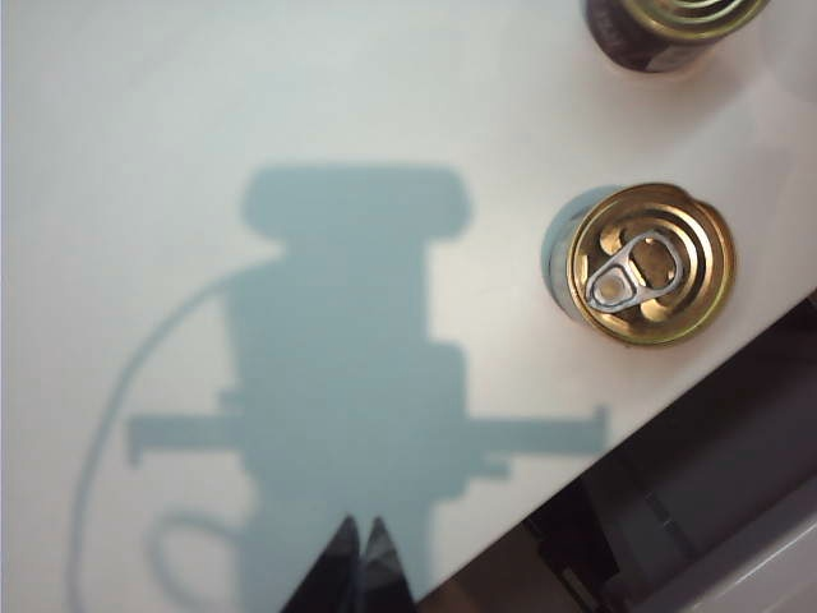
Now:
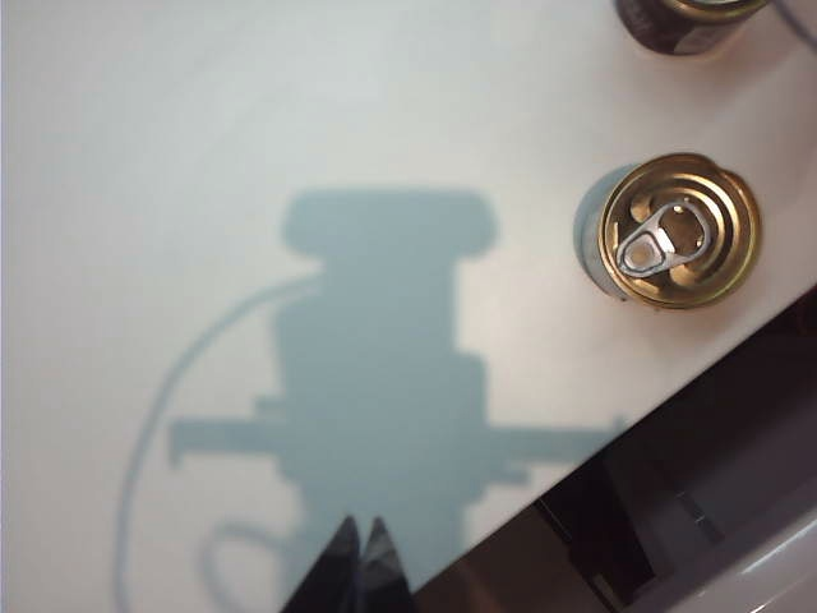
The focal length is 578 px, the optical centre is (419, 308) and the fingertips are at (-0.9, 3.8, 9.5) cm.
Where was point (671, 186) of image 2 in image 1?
[642, 217]
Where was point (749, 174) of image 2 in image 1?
[722, 205]
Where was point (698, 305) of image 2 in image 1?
[669, 342]
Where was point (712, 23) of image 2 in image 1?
[687, 43]
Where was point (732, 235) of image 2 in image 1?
[704, 268]
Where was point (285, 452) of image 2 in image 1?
[248, 446]
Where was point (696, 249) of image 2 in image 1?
[668, 283]
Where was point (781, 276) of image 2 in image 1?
[752, 307]
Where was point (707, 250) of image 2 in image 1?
[679, 284]
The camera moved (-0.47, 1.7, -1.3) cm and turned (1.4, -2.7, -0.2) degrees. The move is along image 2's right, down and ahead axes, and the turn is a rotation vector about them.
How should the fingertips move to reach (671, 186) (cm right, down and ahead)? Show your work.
In image 1: (642, 217)
Lens distortion: small
Without the rotation = (642, 217) rotated by (-1.4, 2.7, 0.2) degrees = (673, 231)
Shift in y = 231 - 186 = 45 px
Pixels from centre = 231 - 308 = -77 px
Depth = (focal length * move down - pixels from centre * move ahead) / shift = (578 * 1.7 - (-77) * (-1.3)) / 45 = (982.6 - 100.1) / 45 = 882.5 / 45 = 19.6 cm
Right of the camera = (x - centre x) * depth / focal length = (671 - 419) * 19.6 / 578 = 8.5 cm
Down from the camera = (y - centre y) * depth / focal length = (186 - 308) * 19.6 / 578 = -4.1 cm
From the fingertips = (right, down, depth) - fingertips = (8.5, -4.1, 19.6) - (-0.9, 3.8, 9.5) = (9.4, -7.9, 10.1) cm
Between the fingers? no
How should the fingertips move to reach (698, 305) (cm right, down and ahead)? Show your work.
In image 1: (669, 342)
Lens distortion: small
Without the rotation = (669, 342) rotated by (-1.4, 2.7, 0.2) degrees = (702, 358)
Shift in y = 358 - 305 = 53 px
Pixels from centre = 358 - 308 = 50 px
Depth = (focal length * move down - pixels from centre * move ahead) / shift = (578 * 1.7 - 50 * (-1.3)) / 53 = (982.6 - (-65)) / 53 = 1047.6 / 53 = 19.8 cm
Right of the camera = (x - centre x) * depth / focal length = (698 - 419) * 19.8 / 578 = 9.6 cm
Down from the camera = (y - centre y) * depth / focal length = (305 - 308) * 19.8 / 578 = -0.1 cm
From the fingertips = (right, down, depth) - fingertips = (9.6, -0.1, 19.8) - (-0.9, 3.8, 9.5) = (10.5, -3.9, 10.3) cm
Between the fingers? no
